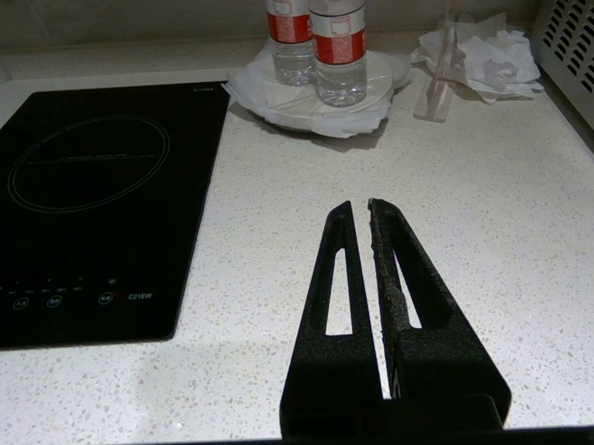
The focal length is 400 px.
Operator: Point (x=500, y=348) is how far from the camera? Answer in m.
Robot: 0.313
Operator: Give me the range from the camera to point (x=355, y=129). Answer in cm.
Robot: 47.7
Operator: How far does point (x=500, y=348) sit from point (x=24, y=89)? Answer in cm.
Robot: 76.3
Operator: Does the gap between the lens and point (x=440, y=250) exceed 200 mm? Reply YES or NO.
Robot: YES
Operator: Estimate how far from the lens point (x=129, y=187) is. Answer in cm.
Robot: 48.7
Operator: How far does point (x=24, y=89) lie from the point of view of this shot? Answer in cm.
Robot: 67.0
